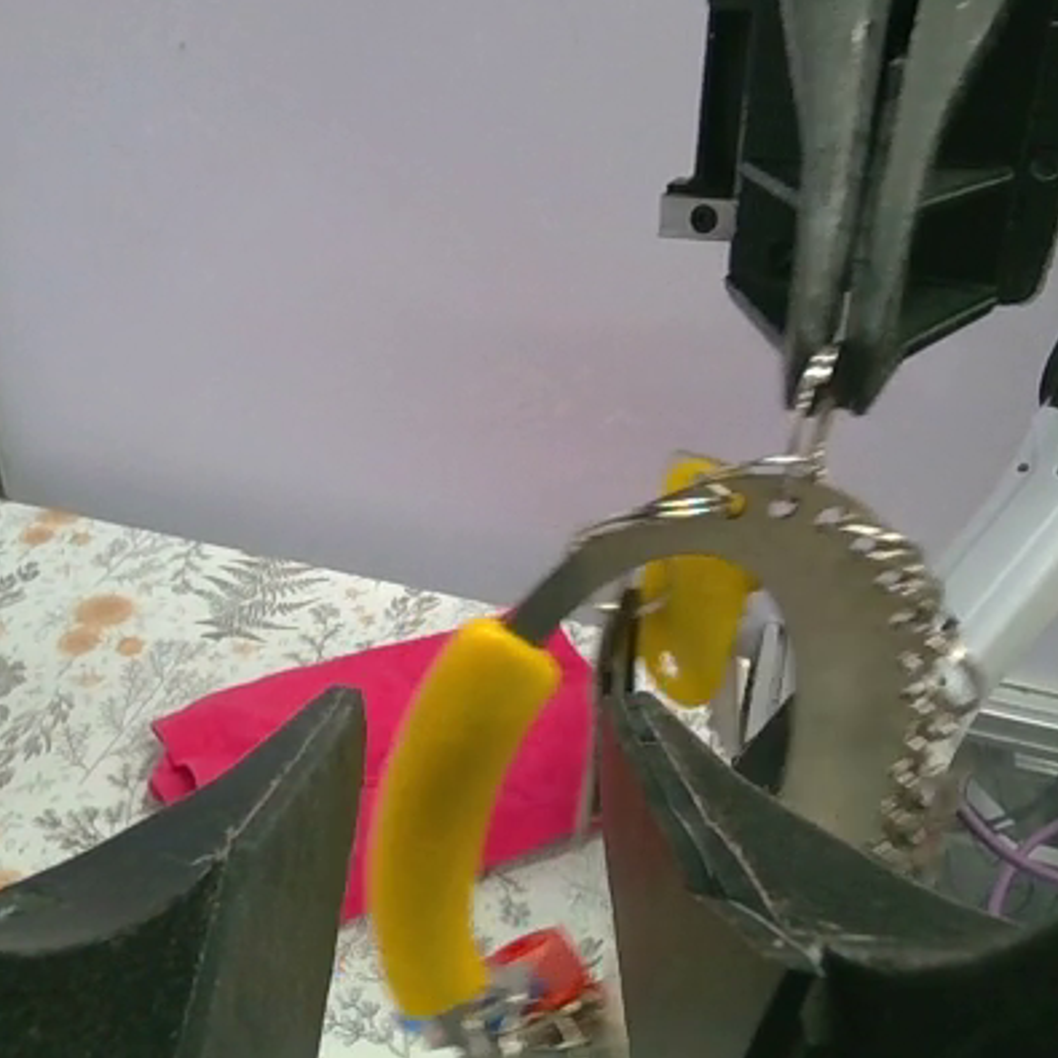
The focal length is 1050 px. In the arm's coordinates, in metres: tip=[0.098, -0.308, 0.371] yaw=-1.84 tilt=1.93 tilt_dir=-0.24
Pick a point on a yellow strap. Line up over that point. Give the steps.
Yellow strap: pixel (486, 689)
Going straight down, the gripper lands at: (475, 714)
Error right in the image ≈ 0.001 m
Error up in the image ≈ 0.000 m
Image right, in the arm's axes = (cos(yaw), sin(yaw)) = (cos(-1.84), sin(-1.84)) = (-0.266, -0.964)
Image up, in the arm's axes = (-sin(yaw), cos(yaw)) = (0.964, -0.266)
Move = error right * image right + error up * image up = 0.001 * (-0.266, -0.964) + 0.000 * (0.964, -0.266) = (0.000, -0.001) m
Goal = tip + move = (0.098, -0.308) + (0.000, -0.001) = (0.098, -0.309) m
Distance to move = sqrt(0.000^2 + (-0.001)^2) = 0.001 m
Already lined up (within 0.02 m)? 0.001 < 0.02, so yes
